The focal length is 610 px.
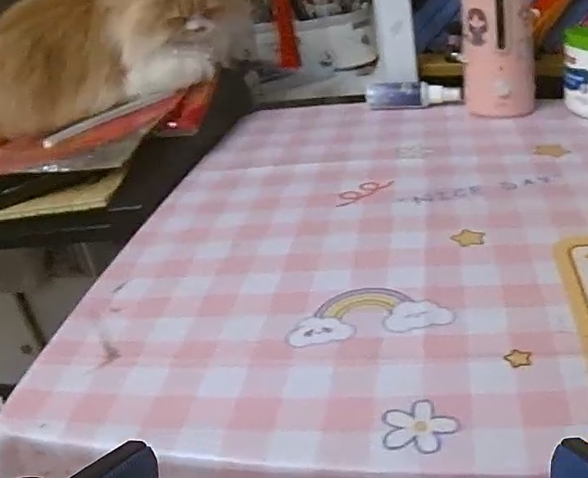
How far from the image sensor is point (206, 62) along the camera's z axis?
2.427 feet

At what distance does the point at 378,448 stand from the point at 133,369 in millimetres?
171

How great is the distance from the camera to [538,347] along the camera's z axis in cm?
33.6

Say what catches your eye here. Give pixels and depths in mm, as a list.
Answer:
- cat (99, 38): 715 mm

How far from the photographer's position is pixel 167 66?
2.340 ft

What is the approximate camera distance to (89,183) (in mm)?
650

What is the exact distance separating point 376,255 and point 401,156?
19.0 centimetres

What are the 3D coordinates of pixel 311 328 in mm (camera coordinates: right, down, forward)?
(11, 57, 389)

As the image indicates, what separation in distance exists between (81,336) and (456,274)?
0.887 feet

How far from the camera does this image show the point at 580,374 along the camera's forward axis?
0.31 metres

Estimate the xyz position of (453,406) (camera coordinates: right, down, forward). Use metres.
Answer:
(0.083, 0.087, 0.308)

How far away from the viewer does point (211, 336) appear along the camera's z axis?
1.306ft

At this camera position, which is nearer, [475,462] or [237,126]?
[475,462]

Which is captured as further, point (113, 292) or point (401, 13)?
point (401, 13)

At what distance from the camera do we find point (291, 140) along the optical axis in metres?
0.70

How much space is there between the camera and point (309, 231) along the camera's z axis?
0.50m

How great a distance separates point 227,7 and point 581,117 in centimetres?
44.4

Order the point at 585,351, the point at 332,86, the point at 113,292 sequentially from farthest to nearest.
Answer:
1. the point at 332,86
2. the point at 113,292
3. the point at 585,351
